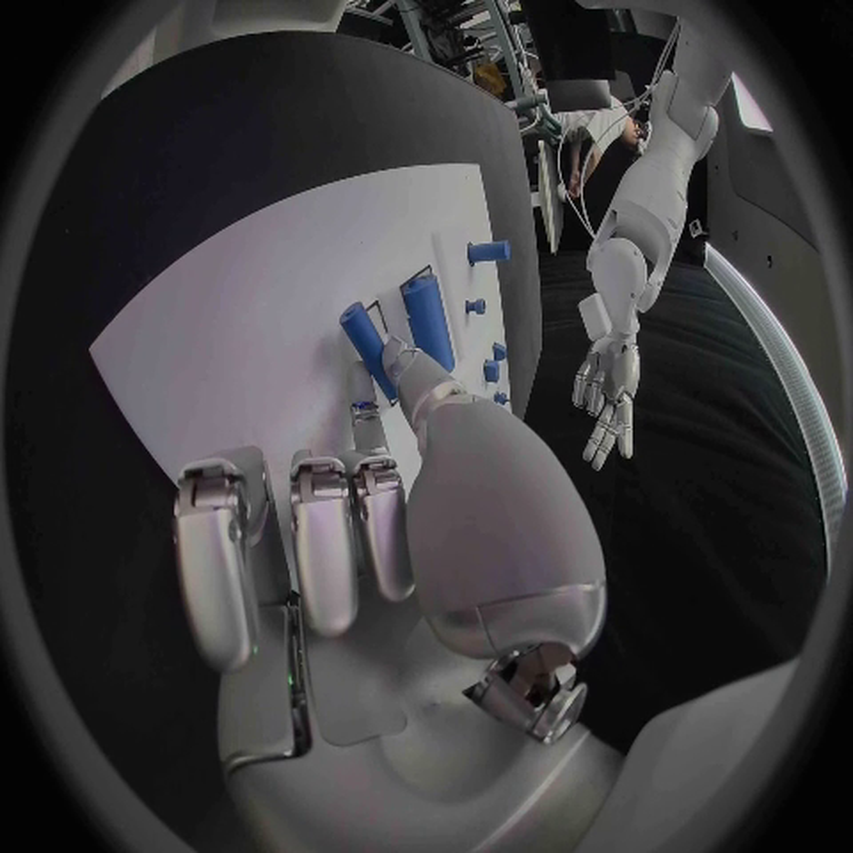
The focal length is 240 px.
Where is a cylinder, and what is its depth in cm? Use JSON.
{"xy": [422, 297], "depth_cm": 14.9}
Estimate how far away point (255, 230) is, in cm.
8.5
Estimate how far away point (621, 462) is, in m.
0.720
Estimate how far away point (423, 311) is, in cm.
15.3
